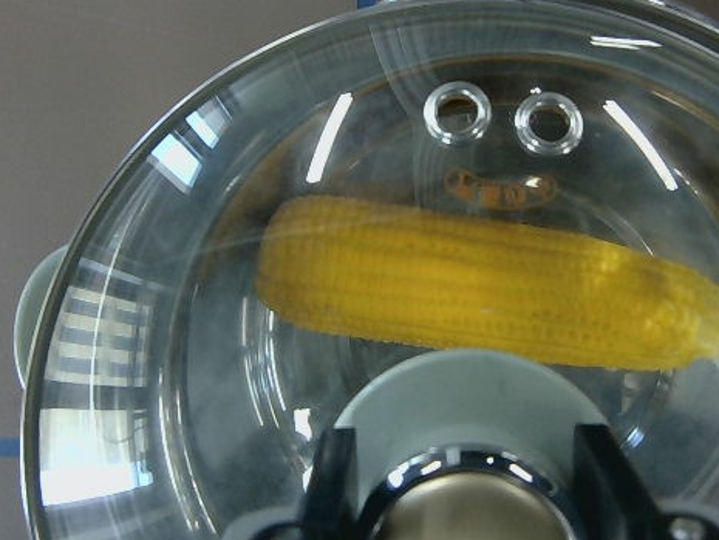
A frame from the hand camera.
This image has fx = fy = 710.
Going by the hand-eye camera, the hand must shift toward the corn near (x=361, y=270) up.
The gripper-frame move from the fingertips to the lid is 1 inch left, 2 inches up and 4 inches forward.
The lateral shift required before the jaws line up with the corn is 1 inch left.
